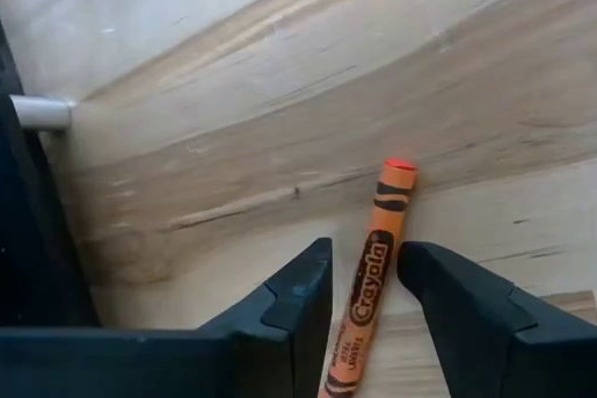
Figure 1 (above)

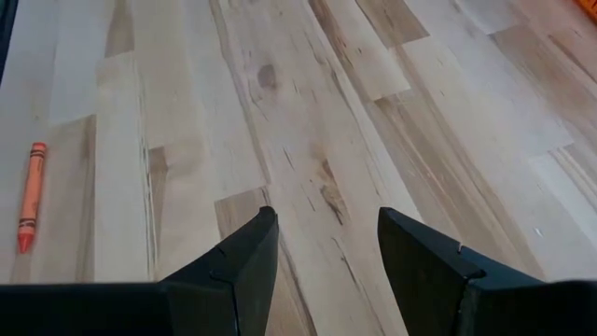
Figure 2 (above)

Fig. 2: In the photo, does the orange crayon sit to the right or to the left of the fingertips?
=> left
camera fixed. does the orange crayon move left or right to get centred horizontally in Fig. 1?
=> left
